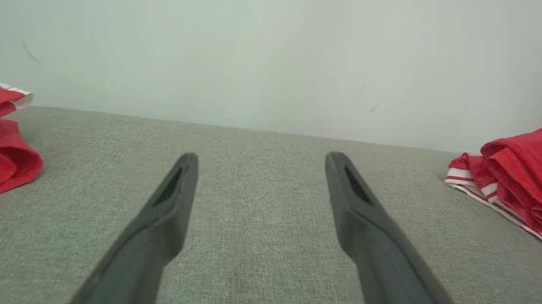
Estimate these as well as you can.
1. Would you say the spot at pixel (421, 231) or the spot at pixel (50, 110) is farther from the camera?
the spot at pixel (50, 110)
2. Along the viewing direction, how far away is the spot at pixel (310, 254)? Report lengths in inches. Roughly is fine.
approximately 9 inches
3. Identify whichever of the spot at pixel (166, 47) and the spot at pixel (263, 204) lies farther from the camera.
the spot at pixel (166, 47)
